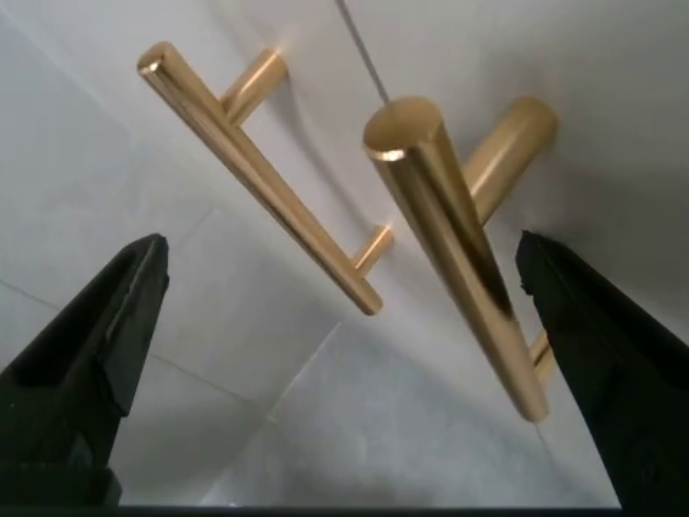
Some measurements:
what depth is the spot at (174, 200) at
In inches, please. Close to 19.7 in.
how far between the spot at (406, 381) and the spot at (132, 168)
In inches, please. About 21.4 in, straight-line.
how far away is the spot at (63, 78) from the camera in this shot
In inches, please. It's about 15.3 in away.
